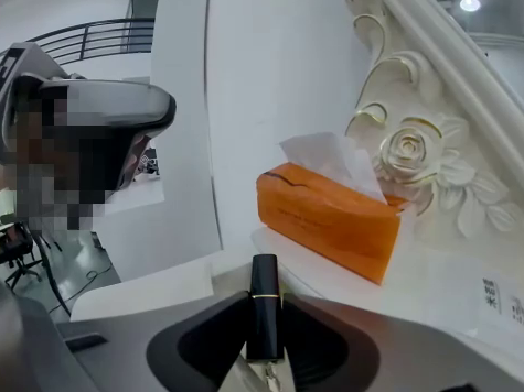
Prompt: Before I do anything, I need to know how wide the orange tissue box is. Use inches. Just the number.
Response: 2.6

